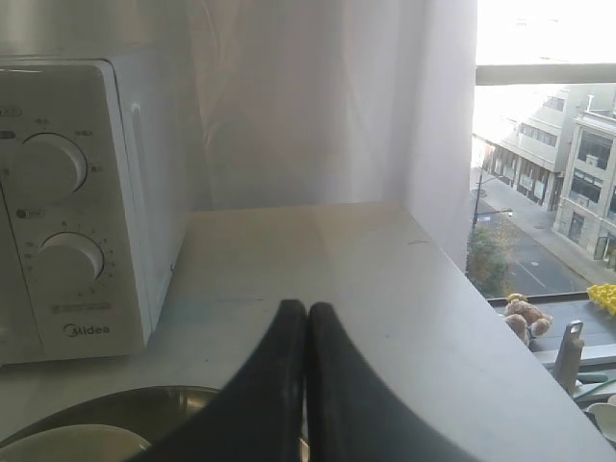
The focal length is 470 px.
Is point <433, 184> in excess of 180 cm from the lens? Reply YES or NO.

NO

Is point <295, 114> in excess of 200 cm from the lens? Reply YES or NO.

NO

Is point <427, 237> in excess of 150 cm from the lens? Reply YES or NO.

NO

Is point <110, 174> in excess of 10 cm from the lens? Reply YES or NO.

YES

